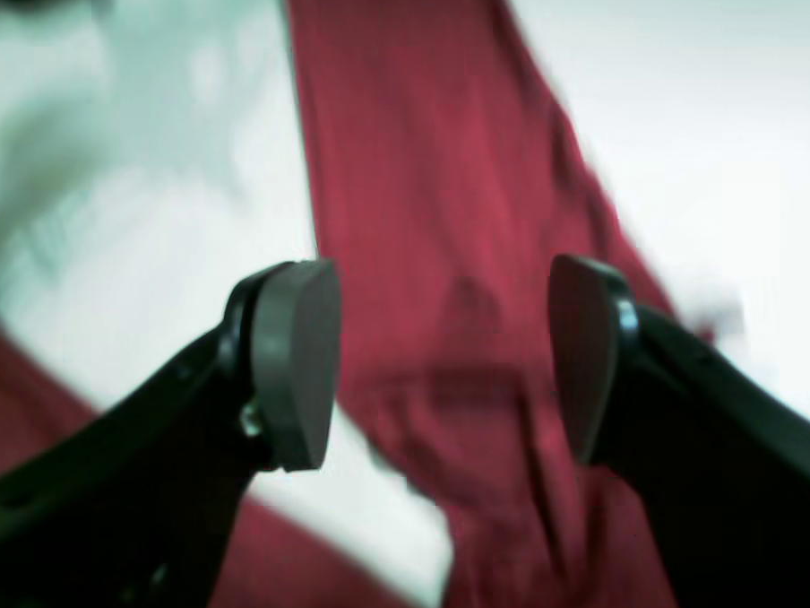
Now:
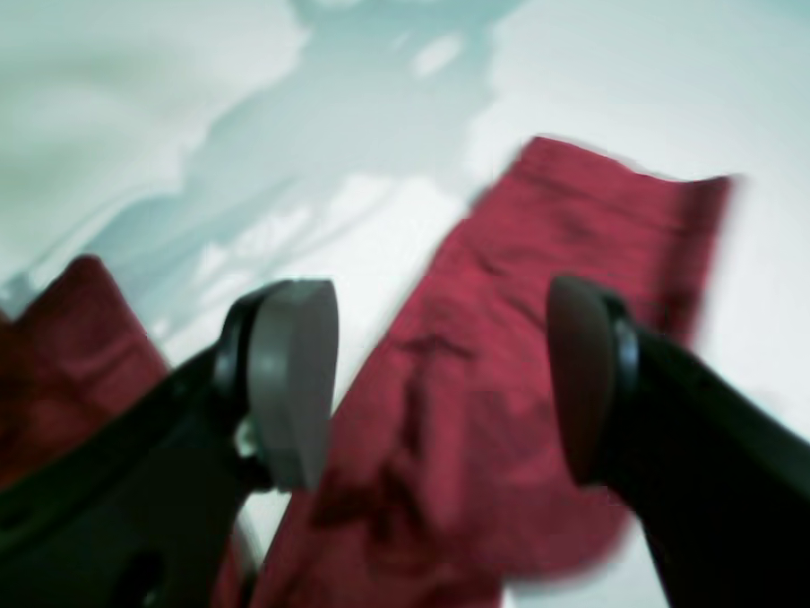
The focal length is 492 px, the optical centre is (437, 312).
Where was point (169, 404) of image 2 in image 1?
on the gripper
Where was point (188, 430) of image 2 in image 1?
on the gripper
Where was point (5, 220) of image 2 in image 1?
out of view
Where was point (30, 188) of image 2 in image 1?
out of view
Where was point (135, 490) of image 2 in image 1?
on the gripper
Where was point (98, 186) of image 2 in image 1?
out of view
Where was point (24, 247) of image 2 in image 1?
out of view
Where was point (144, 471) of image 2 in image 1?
on the gripper
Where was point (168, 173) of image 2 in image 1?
out of view
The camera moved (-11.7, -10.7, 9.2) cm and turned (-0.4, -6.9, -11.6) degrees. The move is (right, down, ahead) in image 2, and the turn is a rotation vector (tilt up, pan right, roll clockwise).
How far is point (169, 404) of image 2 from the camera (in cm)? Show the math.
Same point in image 1: it moves with the camera, so can't triangulate
Depth ≈ 7.1 cm
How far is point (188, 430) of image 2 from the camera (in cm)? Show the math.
Same point in image 1: it moves with the camera, so can't triangulate
Depth ≈ 6.9 cm
